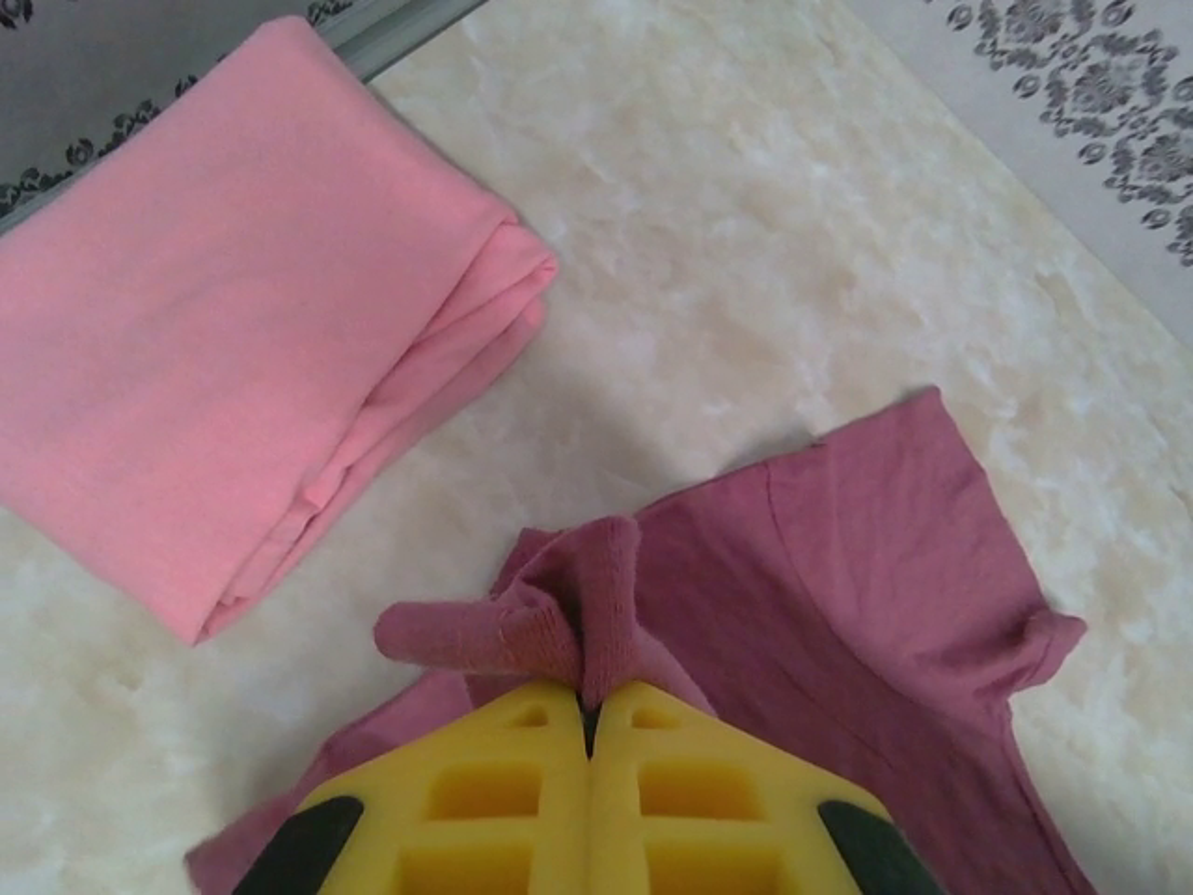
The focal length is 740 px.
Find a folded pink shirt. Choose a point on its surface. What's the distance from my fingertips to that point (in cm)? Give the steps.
Where the fingertips would meet: pixel (590, 721), depth ≈ 9.4 cm
Folded pink shirt: pixel (224, 373), depth ≈ 25.4 cm
Forward = object depth - fingertip depth = 25.4 - 9.4 = 16.0 cm
Right of the fingertips ≈ -12.6 cm
Down from the fingertips ≈ -6.2 cm
Straight-line distance = √(forward² + right² + down²) = √(16.0² + (-12.6)² + (-6.2)²) = 21.3 cm
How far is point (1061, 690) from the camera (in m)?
0.39
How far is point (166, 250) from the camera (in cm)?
26.0
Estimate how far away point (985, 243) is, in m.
0.47
